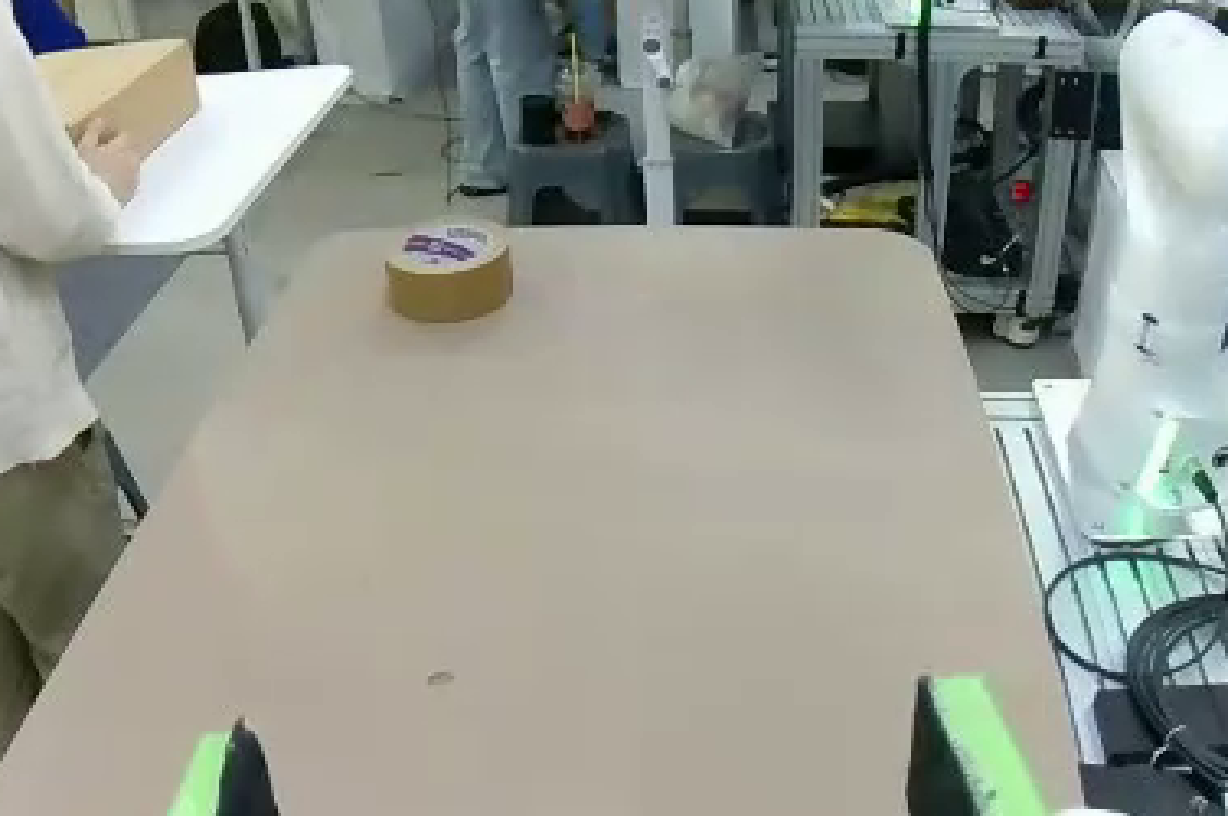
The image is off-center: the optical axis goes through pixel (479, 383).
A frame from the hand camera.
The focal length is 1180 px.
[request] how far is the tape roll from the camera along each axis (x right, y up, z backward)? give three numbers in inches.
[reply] -0.8, 3.4, -38.3
